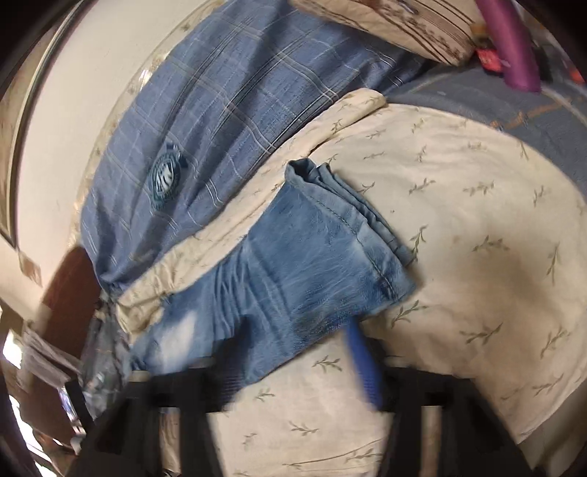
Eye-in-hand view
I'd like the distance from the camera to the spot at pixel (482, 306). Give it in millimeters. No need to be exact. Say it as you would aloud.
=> Ninety-six millimetres.
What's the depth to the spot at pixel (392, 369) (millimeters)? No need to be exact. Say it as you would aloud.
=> Sixty-four millimetres.
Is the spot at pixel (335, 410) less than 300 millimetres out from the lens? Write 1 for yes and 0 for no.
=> 1
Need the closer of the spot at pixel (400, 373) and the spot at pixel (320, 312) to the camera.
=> The spot at pixel (400, 373).
